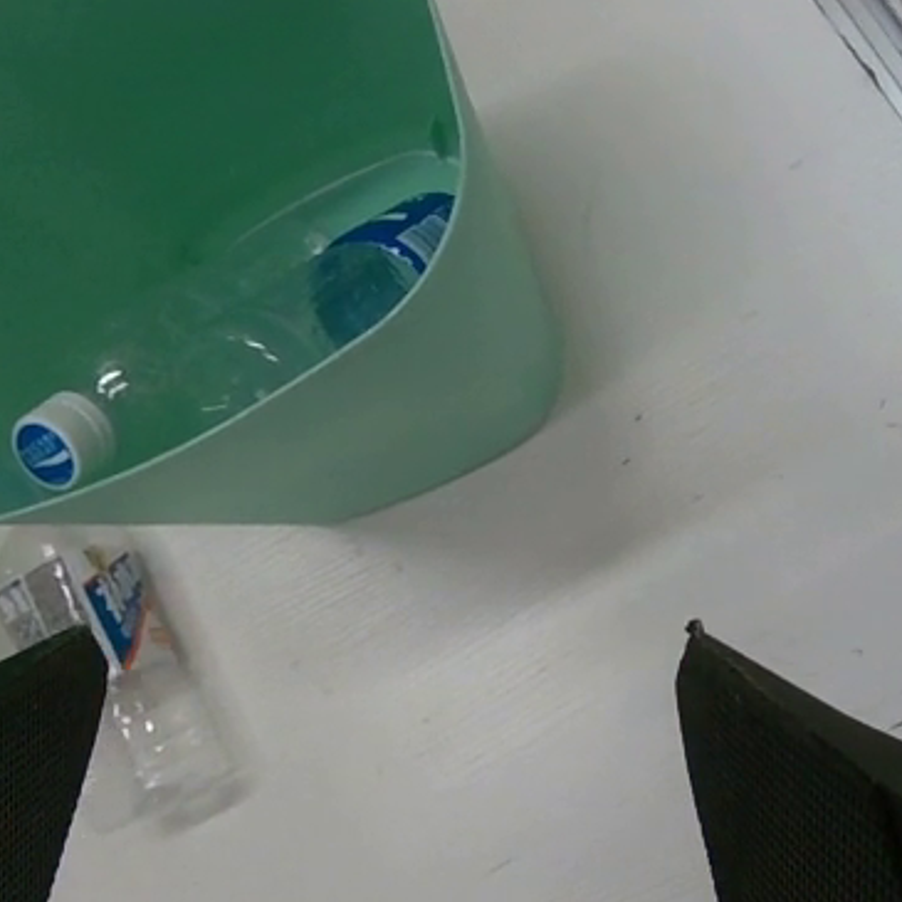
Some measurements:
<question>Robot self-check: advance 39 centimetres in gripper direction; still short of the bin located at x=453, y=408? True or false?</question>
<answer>false</answer>
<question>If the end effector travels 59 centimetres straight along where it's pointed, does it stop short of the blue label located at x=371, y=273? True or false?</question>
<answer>false</answer>
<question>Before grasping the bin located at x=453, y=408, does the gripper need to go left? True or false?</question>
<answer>false</answer>
